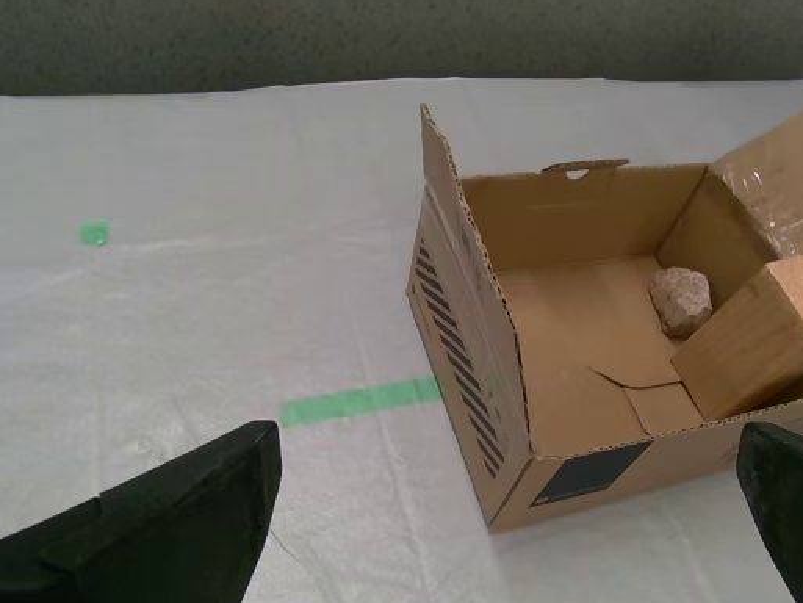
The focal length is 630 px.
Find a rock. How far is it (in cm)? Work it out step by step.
Pixel: (680, 290)
Edges: (655, 306), (709, 298)
Size in pixels = √((709 - 655)² + (306 - 298)²) = 55 px
Physical size ≈ 4.2 cm
Distance = focal length × physical size / size in pixels = 630 × 4.2 / 55 = 48.1 cm
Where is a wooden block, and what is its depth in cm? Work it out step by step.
Pixel: (788, 321)
Edges: (731, 297), (789, 383)
Size in pixels = √((789 - 731)² + (383 - 297)²) = 104 px
Physical size ≈ 6.4 cm
Distance = focal length × physical size / size in pixels = 630 × 6.4 / 104 = 38.8 cm
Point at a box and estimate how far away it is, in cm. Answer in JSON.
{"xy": [575, 415], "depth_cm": 43.7}
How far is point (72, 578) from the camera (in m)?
0.058
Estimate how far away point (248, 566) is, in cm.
9.5
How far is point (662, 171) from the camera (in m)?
0.456
